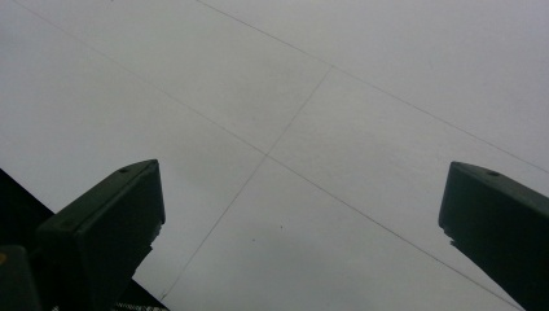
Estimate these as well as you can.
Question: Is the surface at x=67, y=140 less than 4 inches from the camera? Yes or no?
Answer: no

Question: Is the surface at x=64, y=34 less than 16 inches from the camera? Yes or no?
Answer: yes

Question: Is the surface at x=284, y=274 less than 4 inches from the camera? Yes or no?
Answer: no

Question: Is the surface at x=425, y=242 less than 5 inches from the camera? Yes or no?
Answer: no

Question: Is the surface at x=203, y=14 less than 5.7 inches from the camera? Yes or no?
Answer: no

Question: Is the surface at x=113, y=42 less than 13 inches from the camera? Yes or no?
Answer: yes

